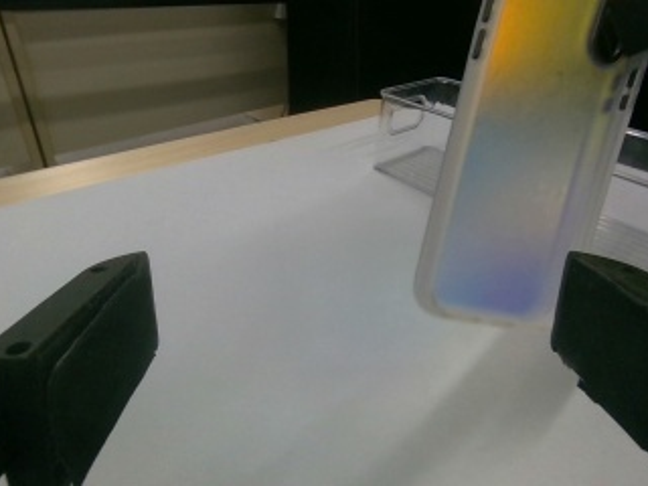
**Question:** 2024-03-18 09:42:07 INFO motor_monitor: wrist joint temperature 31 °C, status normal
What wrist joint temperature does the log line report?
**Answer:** 31 °C

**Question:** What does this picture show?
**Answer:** It shows a gripper's view of a shimmering, translucent phone case over a white table, with a clear plastic container behind it.

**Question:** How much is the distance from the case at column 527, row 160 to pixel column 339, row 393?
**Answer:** 13.3 cm

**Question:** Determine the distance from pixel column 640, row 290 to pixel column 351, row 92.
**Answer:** 147.6 cm

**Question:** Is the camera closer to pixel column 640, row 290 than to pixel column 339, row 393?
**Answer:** Yes

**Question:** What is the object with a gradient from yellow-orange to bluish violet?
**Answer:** A phone case

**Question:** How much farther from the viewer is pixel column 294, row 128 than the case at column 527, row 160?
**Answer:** 38.4 cm

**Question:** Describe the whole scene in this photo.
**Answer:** A phone case with a yellow-to-blue-violet sheen is upright above a white tabletop, with a clear plastic bin behind it. Two dark gripper fingers reach in from the left and right edges. In the background, the table has a light wood edge, and beyond it are a beige panelled surface and a dark area.

